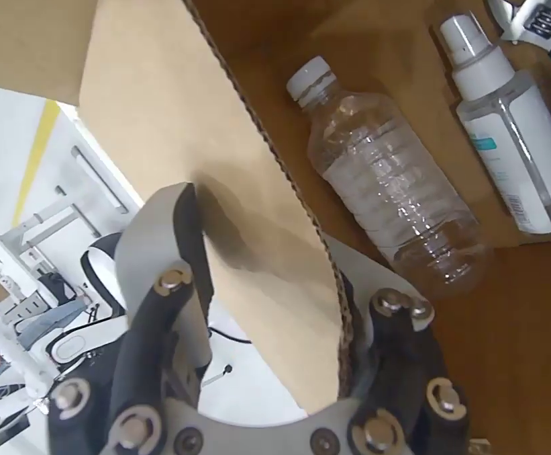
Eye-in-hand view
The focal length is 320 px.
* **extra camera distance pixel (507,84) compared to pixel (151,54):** 0.069 m.
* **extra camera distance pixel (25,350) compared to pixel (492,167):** 1.256 m.
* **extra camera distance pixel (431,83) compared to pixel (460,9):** 0.030 m.
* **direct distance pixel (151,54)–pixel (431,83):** 0.186 m.
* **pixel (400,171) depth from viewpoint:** 0.222 m.
